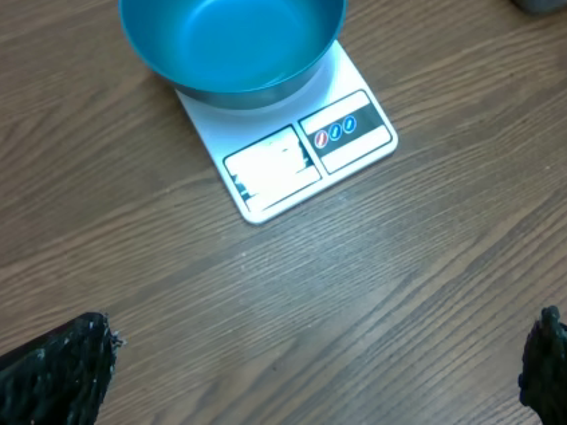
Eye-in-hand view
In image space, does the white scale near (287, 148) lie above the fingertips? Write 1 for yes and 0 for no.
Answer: 1.
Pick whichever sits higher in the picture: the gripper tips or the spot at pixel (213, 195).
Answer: The spot at pixel (213, 195).
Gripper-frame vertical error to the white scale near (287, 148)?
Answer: 2.5 in down.
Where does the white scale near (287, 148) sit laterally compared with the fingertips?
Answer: 1.3 in left.
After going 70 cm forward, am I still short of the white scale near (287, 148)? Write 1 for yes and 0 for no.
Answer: 0
